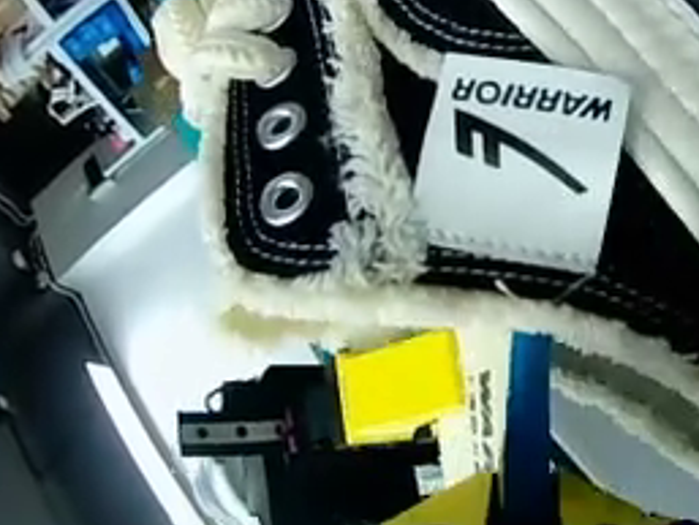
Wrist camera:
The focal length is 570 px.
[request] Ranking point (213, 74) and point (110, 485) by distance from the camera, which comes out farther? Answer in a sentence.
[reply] In this photo, of point (213, 74) and point (110, 485), the more distant one is point (110, 485).
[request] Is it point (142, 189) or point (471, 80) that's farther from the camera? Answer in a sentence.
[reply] Comparing how far point (142, 189) and point (471, 80) are from the camera, the farther is point (142, 189).
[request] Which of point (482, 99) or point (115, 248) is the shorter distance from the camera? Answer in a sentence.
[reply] In the depth comparison of point (482, 99) and point (115, 248), the closer one is point (482, 99).
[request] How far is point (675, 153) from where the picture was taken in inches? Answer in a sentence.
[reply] From the viewpoint of this photo, point (675, 153) is 3.4 inches away.
